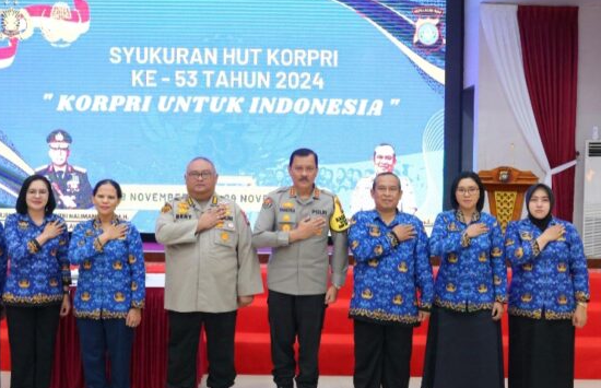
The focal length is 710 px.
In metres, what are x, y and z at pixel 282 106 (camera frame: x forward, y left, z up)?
(7.85, 0.20, 0.96)

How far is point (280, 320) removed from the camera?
356 centimetres

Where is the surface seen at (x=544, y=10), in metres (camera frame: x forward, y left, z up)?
(8.08, -2.68, 2.02)

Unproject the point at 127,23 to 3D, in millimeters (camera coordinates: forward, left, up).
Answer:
(7792, 1915, 1886)

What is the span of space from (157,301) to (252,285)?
73 cm

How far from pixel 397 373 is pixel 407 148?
471cm

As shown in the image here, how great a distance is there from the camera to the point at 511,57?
8.01 m

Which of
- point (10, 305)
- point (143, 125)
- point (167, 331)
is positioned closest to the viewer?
point (10, 305)

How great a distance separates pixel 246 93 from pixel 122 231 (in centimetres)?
462

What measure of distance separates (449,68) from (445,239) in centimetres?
527

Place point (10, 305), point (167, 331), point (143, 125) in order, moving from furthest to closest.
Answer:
point (143, 125) → point (167, 331) → point (10, 305)

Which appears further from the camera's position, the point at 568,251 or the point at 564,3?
the point at 564,3

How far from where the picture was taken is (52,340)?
3.47 m

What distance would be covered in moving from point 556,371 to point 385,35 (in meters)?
5.13

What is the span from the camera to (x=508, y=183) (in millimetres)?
5467

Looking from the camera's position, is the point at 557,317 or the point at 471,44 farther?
the point at 471,44

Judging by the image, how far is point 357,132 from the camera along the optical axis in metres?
7.93

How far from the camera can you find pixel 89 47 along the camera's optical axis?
25.3 feet

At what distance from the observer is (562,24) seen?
8.10m

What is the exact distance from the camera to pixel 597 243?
790cm

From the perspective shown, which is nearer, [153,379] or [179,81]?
[153,379]

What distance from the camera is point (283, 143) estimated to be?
7891mm

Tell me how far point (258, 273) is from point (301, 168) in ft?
1.86
